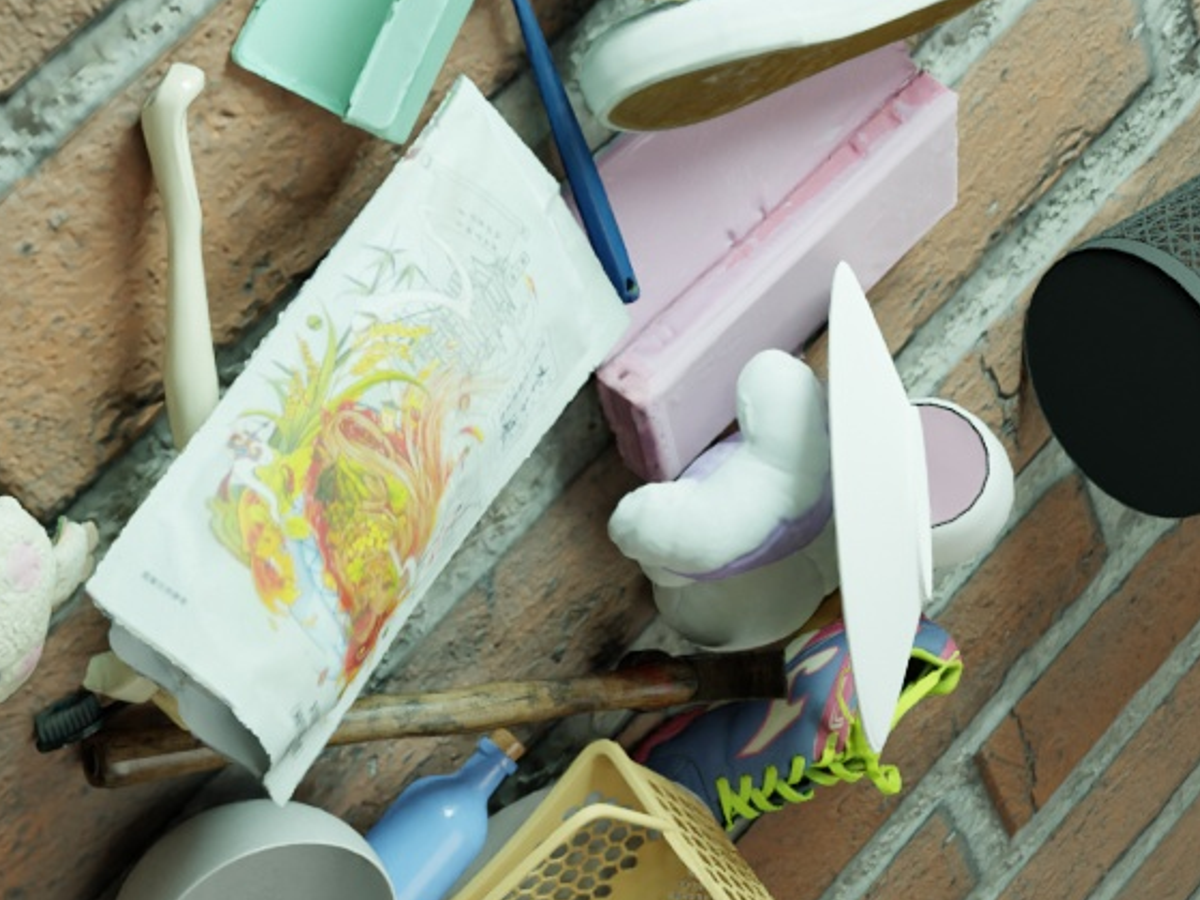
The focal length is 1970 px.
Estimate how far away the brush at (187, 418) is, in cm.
76.1
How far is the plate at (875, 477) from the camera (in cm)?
92.3
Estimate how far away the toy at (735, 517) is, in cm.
95.4
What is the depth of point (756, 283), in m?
0.908
